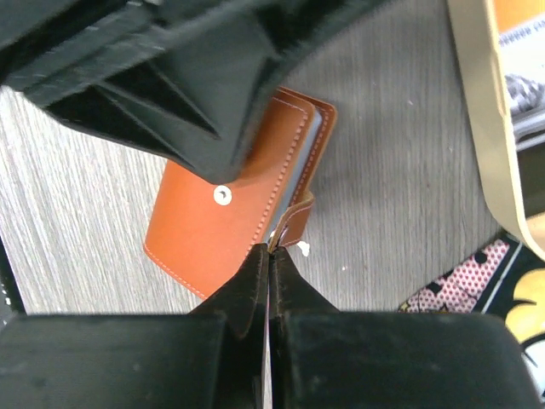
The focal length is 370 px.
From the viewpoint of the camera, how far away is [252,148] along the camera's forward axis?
6.25 inches

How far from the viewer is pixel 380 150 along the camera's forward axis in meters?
0.195

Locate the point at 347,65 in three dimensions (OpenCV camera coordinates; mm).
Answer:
(37, -70, 184)

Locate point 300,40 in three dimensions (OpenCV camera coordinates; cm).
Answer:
(0.6, -3.4, 7.6)

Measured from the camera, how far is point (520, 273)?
19.1cm

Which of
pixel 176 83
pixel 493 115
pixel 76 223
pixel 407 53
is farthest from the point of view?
pixel 76 223

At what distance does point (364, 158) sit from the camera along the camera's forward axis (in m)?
0.197

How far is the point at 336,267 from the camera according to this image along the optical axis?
217 mm

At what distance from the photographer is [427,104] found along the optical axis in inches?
7.33

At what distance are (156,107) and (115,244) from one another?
148 mm

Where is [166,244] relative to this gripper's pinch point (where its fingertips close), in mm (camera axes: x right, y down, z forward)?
(-52, 1, 40)

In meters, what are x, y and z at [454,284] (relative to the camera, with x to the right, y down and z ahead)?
(0.104, 0.045, 0.207)

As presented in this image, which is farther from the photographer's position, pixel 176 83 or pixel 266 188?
pixel 266 188

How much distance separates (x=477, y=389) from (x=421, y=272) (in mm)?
199

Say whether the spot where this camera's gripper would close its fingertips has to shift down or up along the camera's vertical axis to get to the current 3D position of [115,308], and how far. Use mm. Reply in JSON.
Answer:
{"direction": "down", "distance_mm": 49}

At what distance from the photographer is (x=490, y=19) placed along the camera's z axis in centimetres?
13.4

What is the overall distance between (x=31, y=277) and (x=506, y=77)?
29.1 centimetres

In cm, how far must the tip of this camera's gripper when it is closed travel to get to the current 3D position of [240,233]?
2.4

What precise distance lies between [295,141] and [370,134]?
6.1 cm

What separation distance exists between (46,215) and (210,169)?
0.142 m

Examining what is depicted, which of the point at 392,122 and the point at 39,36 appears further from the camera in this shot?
the point at 392,122

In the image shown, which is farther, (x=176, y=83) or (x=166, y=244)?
(x=166, y=244)

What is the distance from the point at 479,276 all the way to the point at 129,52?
205 millimetres

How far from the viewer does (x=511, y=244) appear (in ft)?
0.637

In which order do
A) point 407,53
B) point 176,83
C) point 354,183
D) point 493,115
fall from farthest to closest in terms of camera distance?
point 354,183
point 407,53
point 493,115
point 176,83

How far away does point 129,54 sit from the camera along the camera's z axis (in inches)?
2.99

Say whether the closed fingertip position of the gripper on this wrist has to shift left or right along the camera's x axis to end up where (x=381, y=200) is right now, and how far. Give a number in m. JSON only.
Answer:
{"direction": "right", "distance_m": 0.062}
